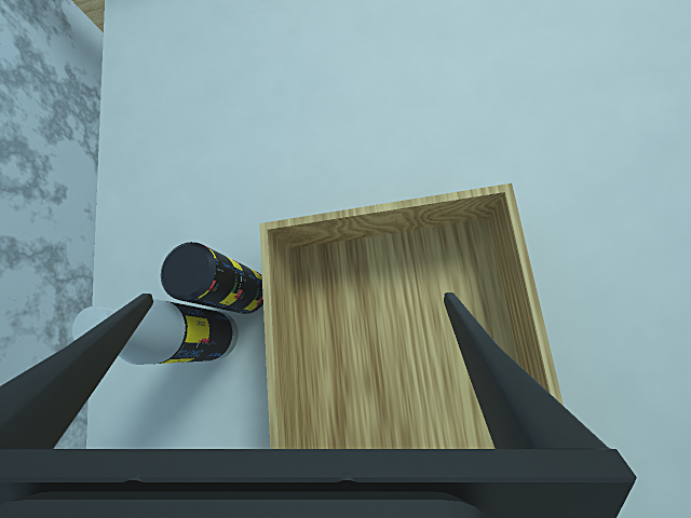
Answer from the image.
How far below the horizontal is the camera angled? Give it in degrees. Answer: 74
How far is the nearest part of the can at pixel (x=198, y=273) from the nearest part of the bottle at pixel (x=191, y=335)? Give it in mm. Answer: 9
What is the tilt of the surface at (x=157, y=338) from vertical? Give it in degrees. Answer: 23
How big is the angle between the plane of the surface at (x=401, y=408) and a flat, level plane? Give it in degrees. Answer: 0
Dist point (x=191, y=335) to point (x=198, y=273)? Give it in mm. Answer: 66
